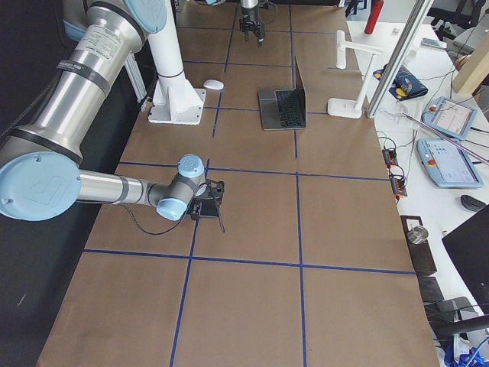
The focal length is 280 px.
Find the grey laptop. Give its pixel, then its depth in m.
(280, 109), 1.466 m
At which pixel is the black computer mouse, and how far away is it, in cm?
(467, 202), 124.9 cm
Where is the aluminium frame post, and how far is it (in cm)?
(420, 12), 101.6 cm
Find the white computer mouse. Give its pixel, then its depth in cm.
(210, 84), 156.7 cm
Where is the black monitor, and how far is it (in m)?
(466, 247), 0.912 m
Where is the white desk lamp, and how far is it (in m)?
(344, 108), 1.449 m
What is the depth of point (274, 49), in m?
1.805
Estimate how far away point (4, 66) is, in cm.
71.9
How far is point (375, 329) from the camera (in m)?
0.891
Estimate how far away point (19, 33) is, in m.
0.757
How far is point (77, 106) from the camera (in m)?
0.507
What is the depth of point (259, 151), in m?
1.312
